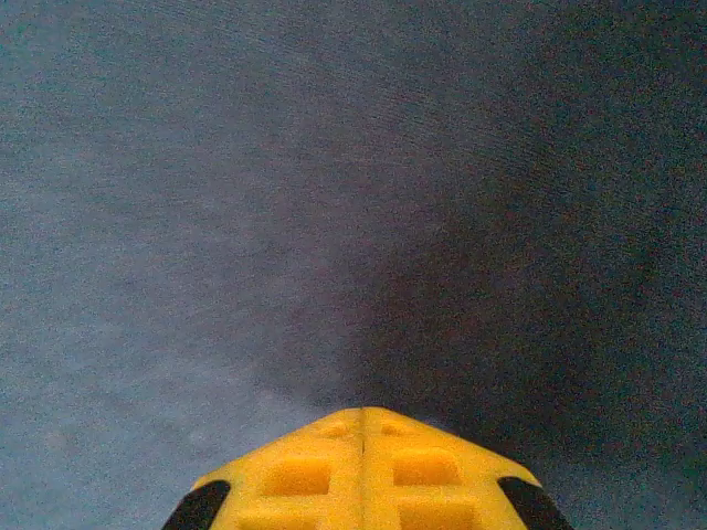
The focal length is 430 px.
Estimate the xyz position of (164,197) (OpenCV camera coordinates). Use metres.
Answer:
(-0.045, -0.016, 0.100)

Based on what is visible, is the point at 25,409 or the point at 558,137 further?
the point at 25,409

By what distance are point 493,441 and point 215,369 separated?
0.068 meters

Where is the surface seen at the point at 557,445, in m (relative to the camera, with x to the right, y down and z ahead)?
(0.045, 0.041, 0.096)

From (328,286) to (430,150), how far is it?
3.6cm

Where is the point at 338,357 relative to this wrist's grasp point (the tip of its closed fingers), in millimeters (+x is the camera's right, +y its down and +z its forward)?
(-5, -14, 7)

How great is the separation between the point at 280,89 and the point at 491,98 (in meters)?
0.043

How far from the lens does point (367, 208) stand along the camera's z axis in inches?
3.63

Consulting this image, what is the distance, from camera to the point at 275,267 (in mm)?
99

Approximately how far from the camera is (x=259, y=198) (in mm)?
96

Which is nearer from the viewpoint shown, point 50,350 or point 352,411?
point 352,411

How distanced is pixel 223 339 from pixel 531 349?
2.80 inches

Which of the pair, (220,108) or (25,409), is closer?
(220,108)

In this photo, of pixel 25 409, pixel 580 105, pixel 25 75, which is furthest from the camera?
pixel 25 409

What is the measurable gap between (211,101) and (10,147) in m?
0.055

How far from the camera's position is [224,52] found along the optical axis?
0.091 m

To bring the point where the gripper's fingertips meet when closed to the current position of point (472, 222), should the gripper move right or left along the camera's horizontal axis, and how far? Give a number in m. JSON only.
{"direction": "right", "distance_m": 0.023}

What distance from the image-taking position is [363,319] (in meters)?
0.097

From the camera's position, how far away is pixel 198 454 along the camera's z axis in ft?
0.372

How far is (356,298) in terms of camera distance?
0.316 ft

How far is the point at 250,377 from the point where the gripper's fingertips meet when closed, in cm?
3.1

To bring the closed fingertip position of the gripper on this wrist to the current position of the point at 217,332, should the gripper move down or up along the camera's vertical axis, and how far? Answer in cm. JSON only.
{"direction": "up", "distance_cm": 1.9}

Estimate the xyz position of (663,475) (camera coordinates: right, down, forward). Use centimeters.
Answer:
(6.7, 4.6, 9.3)

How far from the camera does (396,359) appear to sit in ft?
0.321

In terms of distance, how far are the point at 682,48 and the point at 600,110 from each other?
0.63 inches

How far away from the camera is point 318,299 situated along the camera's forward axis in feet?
0.322

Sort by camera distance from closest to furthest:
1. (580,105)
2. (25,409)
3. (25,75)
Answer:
(580,105)
(25,75)
(25,409)
